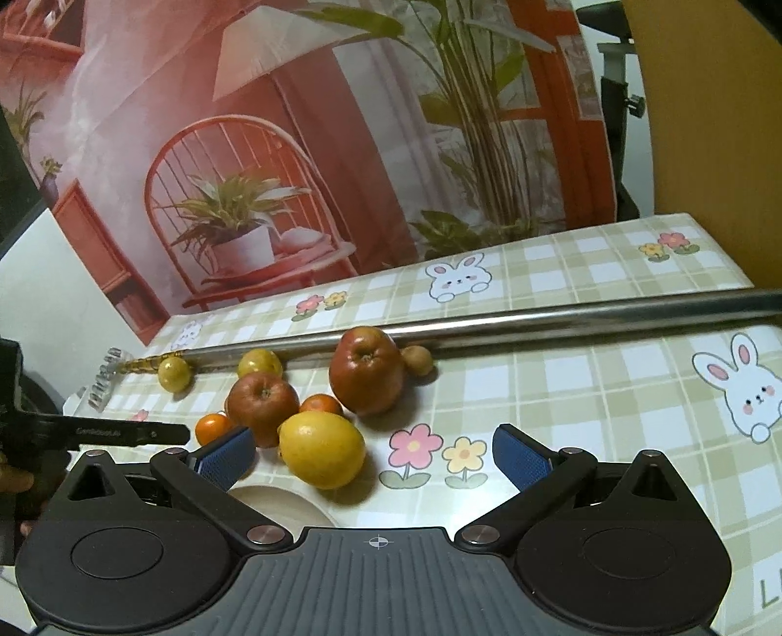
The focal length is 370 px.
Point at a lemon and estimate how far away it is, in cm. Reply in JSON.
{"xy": [321, 447], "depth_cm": 24.6}
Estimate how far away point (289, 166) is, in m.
0.598
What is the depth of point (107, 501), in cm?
5.6
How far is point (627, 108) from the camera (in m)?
0.568
